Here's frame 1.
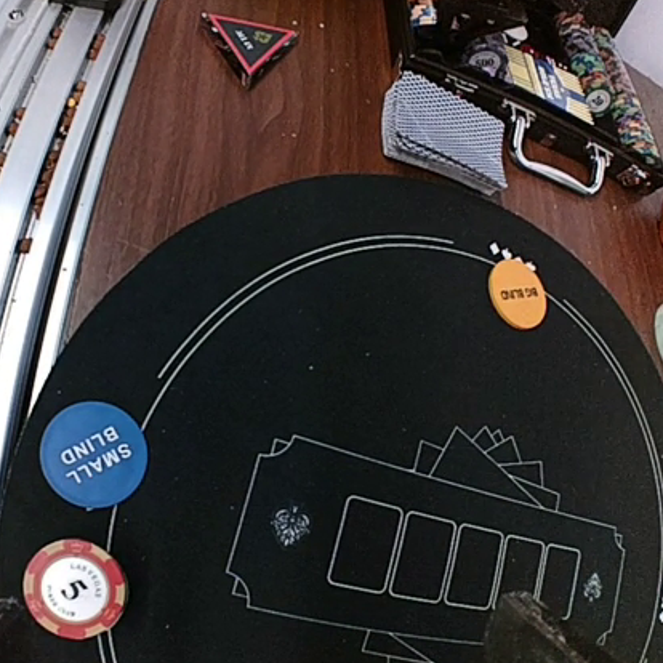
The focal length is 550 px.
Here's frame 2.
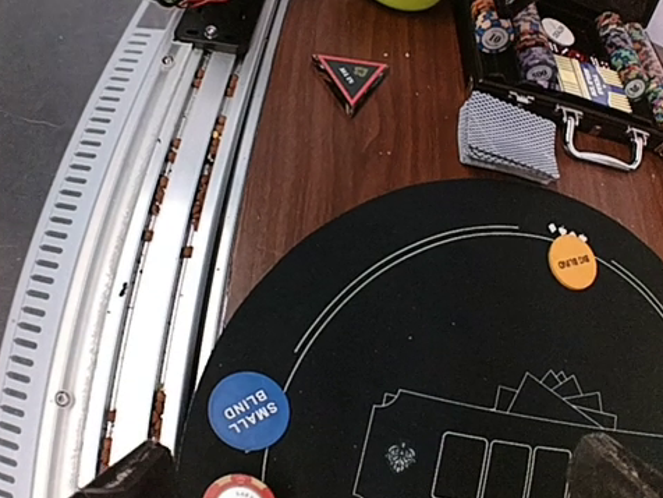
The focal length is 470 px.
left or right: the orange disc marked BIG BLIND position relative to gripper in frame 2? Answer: right
